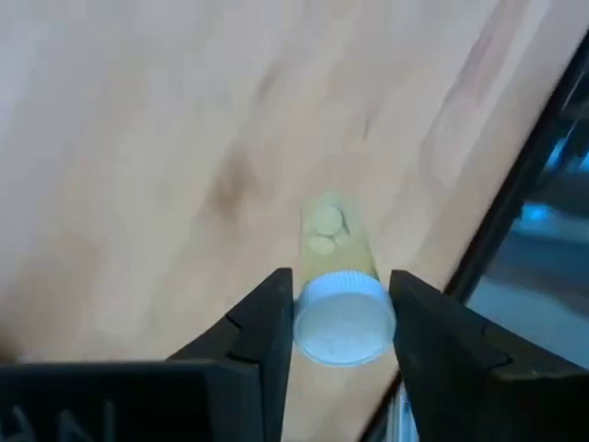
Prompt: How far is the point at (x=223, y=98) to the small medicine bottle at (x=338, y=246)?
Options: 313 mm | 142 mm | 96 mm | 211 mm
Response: 211 mm

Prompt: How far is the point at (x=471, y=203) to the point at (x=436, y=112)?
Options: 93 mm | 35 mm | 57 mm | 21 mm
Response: 93 mm

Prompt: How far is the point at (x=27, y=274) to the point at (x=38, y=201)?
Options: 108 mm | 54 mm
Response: 54 mm

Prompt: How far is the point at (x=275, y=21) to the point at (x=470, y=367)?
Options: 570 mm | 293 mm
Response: 293 mm

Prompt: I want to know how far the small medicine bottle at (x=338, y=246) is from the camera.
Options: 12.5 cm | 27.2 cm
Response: 12.5 cm

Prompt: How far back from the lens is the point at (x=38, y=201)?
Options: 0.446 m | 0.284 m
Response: 0.284 m

